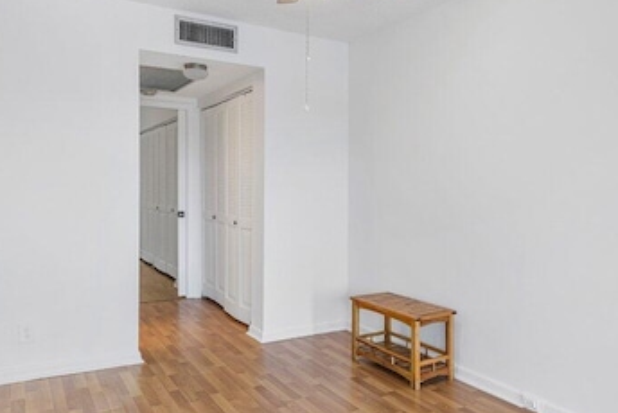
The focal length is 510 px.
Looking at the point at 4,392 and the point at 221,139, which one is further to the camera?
the point at 221,139

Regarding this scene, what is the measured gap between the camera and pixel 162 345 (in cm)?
423

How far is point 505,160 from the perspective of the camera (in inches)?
124

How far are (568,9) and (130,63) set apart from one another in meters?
2.89

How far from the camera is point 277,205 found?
14.5ft

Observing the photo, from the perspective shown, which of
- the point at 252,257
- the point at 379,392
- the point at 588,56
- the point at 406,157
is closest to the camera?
the point at 588,56

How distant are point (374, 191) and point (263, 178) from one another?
37.8 inches

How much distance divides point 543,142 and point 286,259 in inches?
92.3

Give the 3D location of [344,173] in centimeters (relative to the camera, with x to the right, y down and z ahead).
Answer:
(33, -30, 469)

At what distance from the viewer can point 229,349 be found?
4145mm

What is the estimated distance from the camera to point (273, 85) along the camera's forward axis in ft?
14.4

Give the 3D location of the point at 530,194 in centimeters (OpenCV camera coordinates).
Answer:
(133, -7, 298)

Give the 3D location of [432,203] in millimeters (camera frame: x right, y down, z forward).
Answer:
(917, -18, 3730)

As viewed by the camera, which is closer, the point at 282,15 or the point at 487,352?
the point at 487,352

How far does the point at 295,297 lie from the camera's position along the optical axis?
4507mm

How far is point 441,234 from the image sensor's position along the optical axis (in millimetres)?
3648

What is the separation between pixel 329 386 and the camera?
3.34 metres

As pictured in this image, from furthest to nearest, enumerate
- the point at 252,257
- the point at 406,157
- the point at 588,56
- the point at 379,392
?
the point at 252,257 > the point at 406,157 > the point at 379,392 > the point at 588,56

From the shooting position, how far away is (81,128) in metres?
3.63

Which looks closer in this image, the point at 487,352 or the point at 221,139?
the point at 487,352

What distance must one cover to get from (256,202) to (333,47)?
155 centimetres

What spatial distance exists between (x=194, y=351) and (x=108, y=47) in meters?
2.36

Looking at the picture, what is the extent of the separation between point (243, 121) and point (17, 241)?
2210 mm
